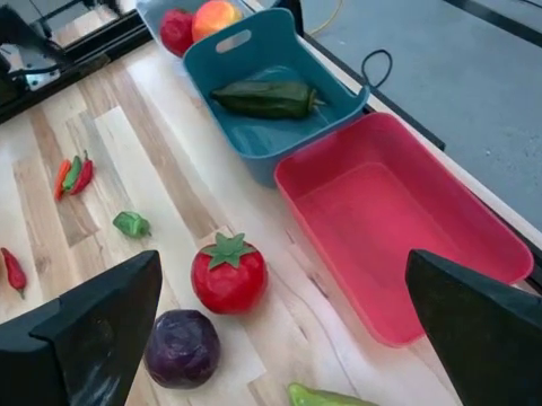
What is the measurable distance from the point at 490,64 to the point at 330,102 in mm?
1427

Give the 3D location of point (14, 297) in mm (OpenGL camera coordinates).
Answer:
(-287, -105, -392)

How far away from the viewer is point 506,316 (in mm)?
72

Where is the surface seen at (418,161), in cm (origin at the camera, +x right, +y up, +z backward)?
(13.3, 3.7, -34.0)

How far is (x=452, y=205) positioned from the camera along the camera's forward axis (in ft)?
1.064

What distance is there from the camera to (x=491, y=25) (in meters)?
1.631

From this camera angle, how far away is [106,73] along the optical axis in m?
0.568

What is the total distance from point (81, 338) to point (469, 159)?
1452 mm

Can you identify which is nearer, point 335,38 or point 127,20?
point 127,20

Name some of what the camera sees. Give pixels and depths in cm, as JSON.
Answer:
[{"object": "teal basket", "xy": [274, 138], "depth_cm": 44.2}]

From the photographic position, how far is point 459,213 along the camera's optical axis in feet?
1.049

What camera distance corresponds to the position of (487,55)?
1.546 metres

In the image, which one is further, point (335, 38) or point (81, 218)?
point (335, 38)

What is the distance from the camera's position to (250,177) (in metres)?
0.422

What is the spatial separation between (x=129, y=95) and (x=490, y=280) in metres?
0.547

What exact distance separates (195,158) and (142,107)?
0.136 meters

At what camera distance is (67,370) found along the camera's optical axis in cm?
6.0

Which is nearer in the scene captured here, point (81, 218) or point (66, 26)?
point (81, 218)
